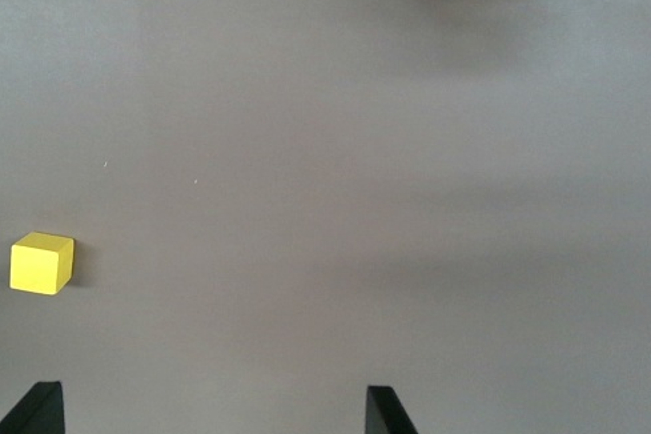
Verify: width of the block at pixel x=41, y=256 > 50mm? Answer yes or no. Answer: Yes
